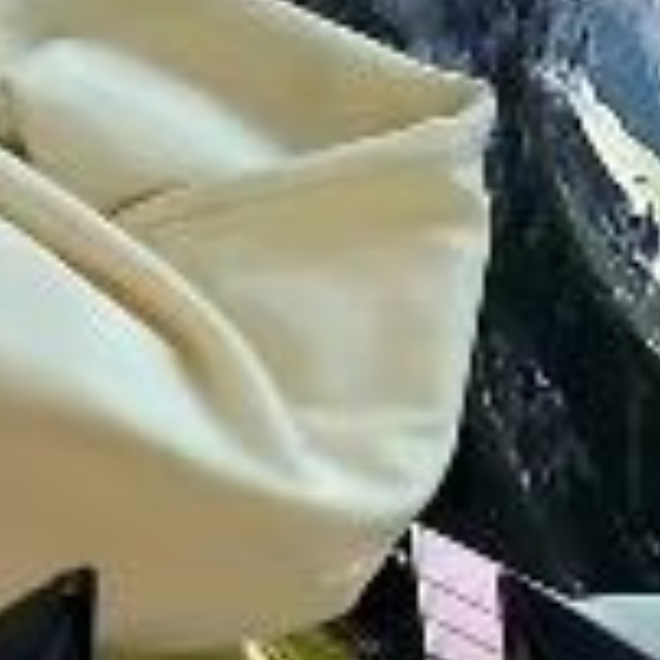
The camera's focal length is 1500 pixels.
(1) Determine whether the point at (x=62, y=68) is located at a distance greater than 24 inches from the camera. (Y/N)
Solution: N
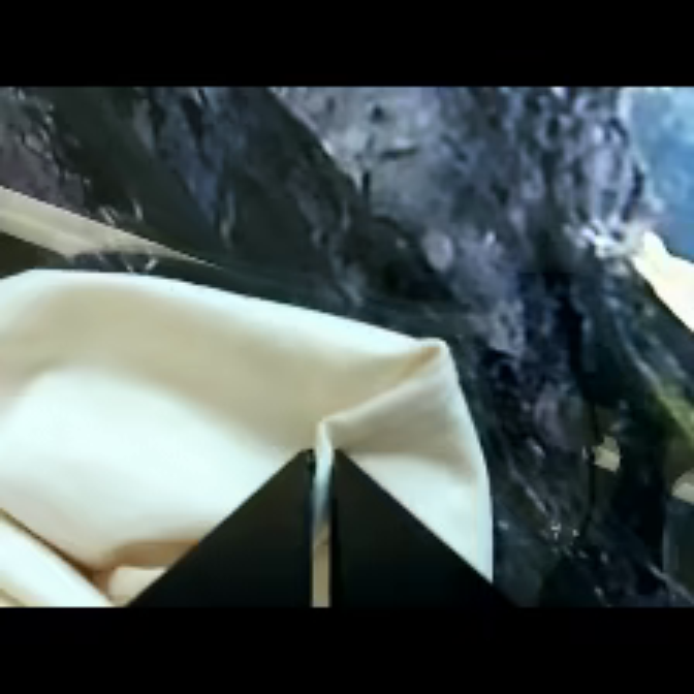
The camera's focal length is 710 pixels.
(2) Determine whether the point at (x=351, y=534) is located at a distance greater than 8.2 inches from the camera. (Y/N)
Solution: N
